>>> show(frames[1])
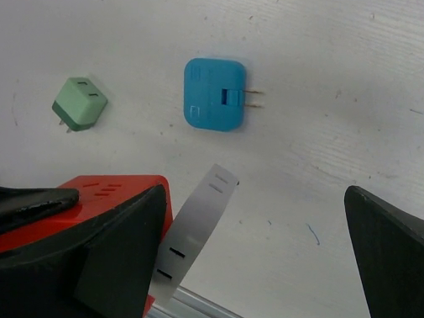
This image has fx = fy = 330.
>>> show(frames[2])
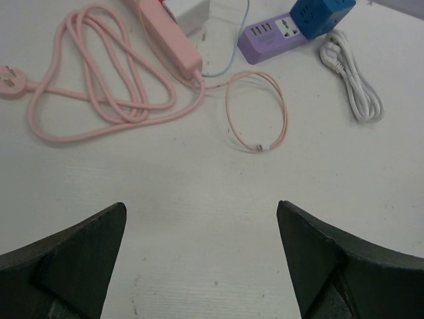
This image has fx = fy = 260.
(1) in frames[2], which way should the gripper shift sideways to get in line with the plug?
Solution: left
